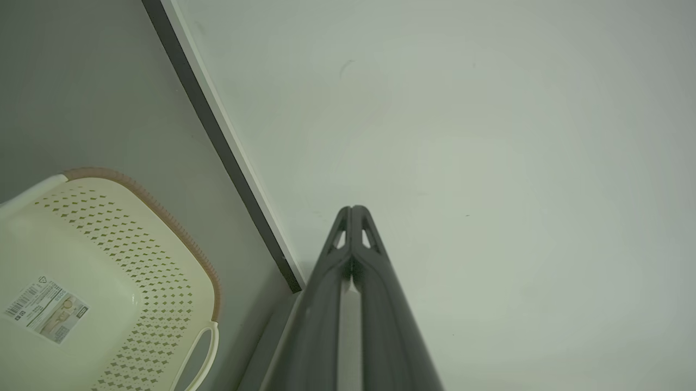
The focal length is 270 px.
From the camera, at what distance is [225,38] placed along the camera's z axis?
18.21 inches

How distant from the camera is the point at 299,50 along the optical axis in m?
0.46

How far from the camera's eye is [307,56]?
0.47m

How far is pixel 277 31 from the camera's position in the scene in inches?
17.75

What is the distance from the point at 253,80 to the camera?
0.50 metres

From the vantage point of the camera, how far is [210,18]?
1.453 ft

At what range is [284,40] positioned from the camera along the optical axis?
1.503ft

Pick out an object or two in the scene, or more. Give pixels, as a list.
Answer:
- sticker [45,309]

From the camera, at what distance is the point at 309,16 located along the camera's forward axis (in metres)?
0.43
